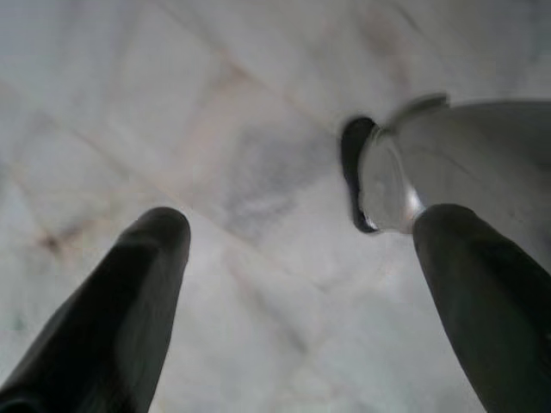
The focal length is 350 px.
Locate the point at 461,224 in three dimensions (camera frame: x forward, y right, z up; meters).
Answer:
(0.086, 0.045, -0.004)

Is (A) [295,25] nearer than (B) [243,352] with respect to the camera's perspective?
Yes

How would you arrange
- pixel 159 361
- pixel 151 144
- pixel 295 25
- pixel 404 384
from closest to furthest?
pixel 159 361 → pixel 295 25 → pixel 151 144 → pixel 404 384

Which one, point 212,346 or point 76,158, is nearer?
point 76,158

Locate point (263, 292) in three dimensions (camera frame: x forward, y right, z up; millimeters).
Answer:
(624, -27, -155)

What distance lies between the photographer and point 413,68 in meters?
0.525

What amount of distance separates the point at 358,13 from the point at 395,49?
0.250 ft

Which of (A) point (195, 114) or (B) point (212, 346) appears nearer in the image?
(A) point (195, 114)

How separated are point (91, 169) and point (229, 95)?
0.889 feet

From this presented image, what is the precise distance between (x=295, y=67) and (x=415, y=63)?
18.0cm

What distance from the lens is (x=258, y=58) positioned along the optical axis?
53.9cm

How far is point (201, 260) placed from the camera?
619mm

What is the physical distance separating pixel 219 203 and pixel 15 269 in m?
0.417

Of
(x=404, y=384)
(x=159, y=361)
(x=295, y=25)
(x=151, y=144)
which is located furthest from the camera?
(x=404, y=384)

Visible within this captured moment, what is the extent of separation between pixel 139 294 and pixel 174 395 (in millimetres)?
738

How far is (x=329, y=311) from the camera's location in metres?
0.621

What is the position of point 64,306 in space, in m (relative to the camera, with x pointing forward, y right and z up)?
(0.063, -0.039, -0.018)

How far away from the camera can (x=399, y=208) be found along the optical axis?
0.691ft

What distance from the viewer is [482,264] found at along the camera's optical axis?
71 millimetres

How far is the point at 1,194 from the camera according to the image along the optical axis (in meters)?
0.621

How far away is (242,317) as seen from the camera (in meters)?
0.636

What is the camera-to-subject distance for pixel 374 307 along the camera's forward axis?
0.614 meters

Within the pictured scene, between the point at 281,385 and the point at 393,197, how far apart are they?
1.832ft
